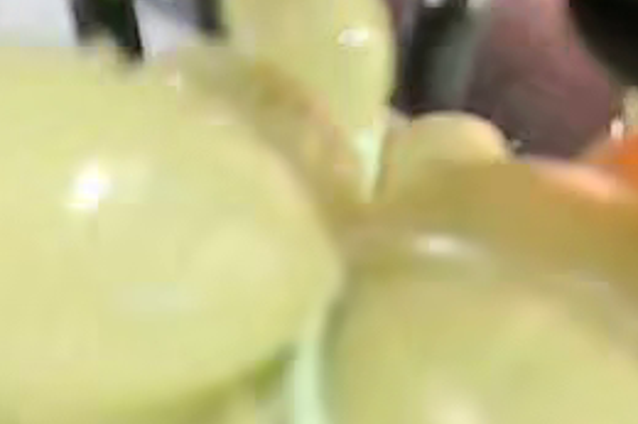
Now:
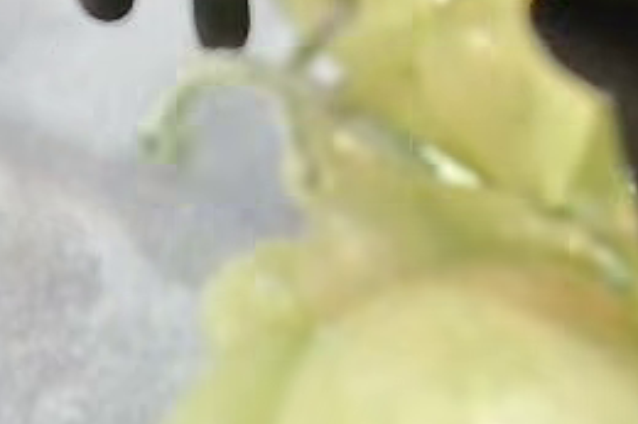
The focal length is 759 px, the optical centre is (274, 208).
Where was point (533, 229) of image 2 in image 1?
moved
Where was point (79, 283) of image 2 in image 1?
hidden
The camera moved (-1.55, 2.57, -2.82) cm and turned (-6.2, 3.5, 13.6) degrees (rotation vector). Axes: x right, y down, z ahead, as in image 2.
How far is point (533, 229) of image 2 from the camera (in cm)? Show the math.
Same point in image 1: it moved, so can't triangulate
Depth ≈ 7.4 cm
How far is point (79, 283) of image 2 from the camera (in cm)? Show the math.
Same point in image 1: hidden, so can't triangulate
Depth ≈ 55.1 cm
